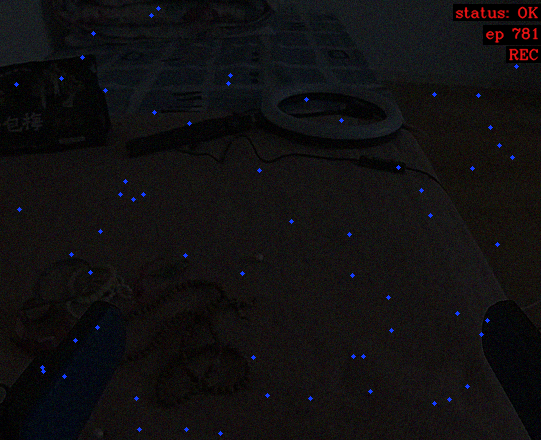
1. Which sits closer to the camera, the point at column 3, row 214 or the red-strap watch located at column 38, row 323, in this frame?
red-strap watch located at column 38, row 323
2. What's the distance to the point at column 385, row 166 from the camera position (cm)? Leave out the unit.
59.5
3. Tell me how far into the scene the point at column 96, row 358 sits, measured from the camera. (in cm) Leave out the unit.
9.8
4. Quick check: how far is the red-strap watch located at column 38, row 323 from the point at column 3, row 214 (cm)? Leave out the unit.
22.0
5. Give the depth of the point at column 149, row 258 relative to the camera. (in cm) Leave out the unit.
45.4
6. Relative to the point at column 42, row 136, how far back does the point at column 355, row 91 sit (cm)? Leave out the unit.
18.0
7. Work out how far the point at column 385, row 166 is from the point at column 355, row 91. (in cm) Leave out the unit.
27.2
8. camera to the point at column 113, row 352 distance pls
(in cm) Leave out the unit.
10.7
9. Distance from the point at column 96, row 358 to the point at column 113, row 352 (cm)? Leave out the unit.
1.0
